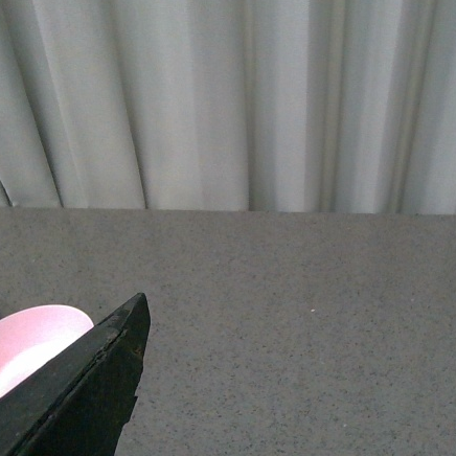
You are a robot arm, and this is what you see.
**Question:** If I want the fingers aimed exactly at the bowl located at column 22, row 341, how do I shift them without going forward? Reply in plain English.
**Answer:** Needs 274 millimetres left and 263 millimetres down to point at the bowl located at column 22, row 341.

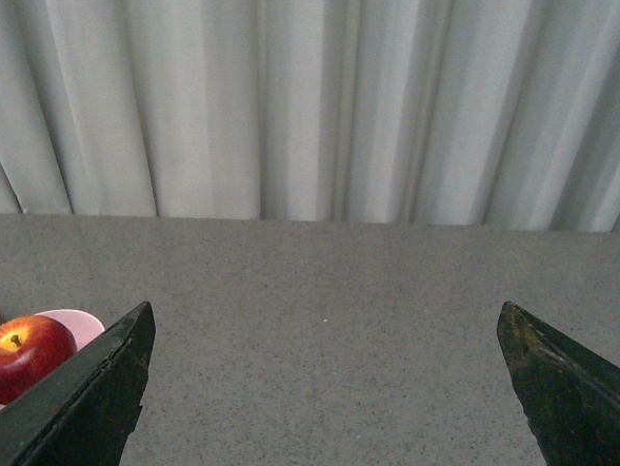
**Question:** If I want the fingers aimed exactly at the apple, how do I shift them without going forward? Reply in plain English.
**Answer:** Needs 227 millimetres left and 203 millimetres down to point at the apple.

